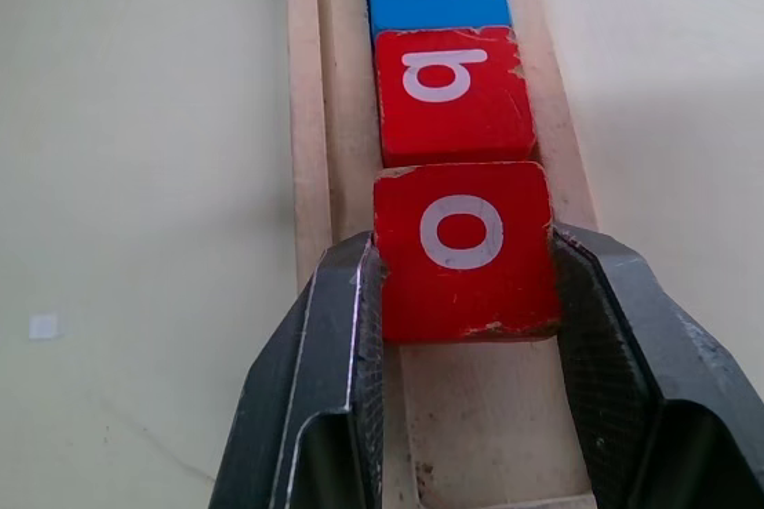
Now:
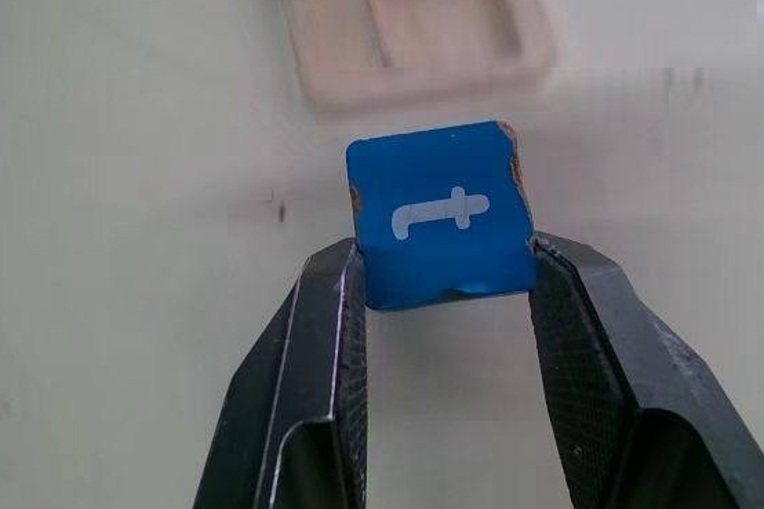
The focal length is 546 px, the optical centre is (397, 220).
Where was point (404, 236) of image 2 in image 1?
moved
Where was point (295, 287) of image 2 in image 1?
on the gripper
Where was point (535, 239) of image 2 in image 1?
on the gripper
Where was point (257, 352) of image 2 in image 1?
on the gripper
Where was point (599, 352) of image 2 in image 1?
on the gripper
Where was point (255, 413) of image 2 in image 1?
on the gripper
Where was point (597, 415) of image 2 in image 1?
on the gripper
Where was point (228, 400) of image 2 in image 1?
on the gripper
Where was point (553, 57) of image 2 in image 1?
hidden
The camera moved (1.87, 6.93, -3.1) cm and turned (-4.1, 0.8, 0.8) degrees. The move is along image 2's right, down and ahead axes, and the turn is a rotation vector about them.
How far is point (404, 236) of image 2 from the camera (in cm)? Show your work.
Same point in image 1: it moved, so can't triangulate
Estimated depth ≈ 9.9 cm
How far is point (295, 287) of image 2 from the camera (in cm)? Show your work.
Same point in image 1: it moves with the camera, so can't triangulate
Estimated depth ≈ 7.8 cm
